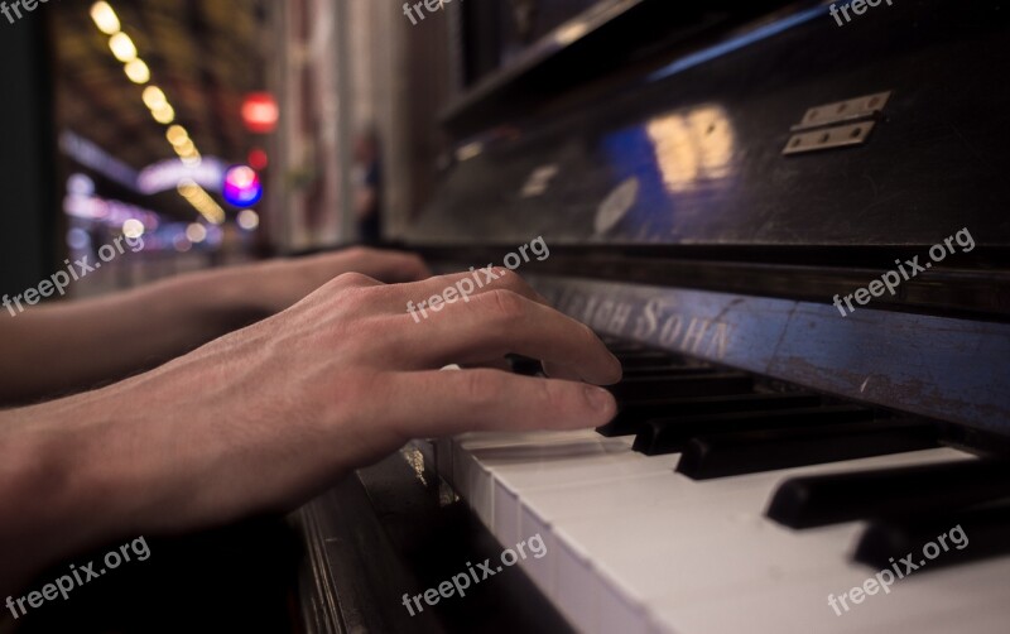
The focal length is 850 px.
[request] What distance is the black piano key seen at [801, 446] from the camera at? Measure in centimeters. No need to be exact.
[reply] approx. 29 centimeters
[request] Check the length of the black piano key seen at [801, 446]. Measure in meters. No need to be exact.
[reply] approx. 0.09 meters
